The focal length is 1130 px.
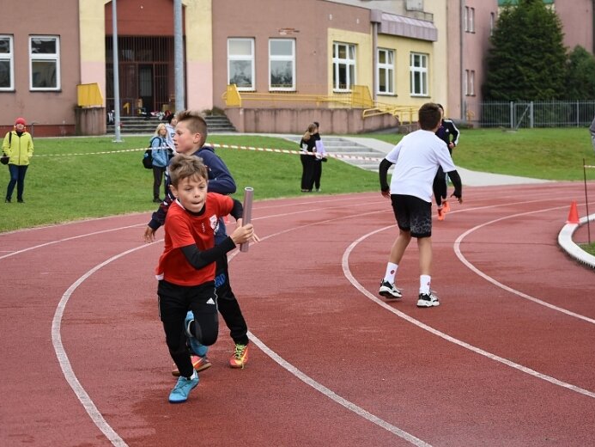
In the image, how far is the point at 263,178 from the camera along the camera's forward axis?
1264 inches

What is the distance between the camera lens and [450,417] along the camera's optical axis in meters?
6.51

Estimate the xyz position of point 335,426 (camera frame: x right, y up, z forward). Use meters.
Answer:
(0.21, -1.13, 6.33)

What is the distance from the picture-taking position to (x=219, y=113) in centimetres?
4529

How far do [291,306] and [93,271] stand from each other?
356cm

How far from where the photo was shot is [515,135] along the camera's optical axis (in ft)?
164

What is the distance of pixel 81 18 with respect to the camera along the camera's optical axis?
42681 millimetres

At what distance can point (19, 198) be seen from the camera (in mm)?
24456

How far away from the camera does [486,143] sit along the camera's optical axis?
45.8m

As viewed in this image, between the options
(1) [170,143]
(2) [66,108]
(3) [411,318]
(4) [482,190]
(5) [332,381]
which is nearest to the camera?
(5) [332,381]

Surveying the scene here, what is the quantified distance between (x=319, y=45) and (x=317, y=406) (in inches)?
1668

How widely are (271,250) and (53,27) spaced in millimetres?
29143

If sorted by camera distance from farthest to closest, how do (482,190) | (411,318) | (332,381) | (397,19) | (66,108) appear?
(397,19)
(66,108)
(482,190)
(411,318)
(332,381)

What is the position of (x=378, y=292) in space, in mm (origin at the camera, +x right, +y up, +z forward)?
(830, -711, 11646)

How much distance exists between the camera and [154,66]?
44.9 metres

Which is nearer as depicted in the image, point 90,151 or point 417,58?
point 90,151

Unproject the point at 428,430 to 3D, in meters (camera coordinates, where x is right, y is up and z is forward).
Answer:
(0.72, -1.14, 6.23)

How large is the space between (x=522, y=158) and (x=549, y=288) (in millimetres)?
32127

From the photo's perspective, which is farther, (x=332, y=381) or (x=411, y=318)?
(x=411, y=318)

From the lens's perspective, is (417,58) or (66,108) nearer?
(66,108)

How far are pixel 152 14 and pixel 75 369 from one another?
121 feet

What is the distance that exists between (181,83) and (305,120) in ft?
64.8

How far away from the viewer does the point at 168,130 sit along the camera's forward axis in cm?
2420
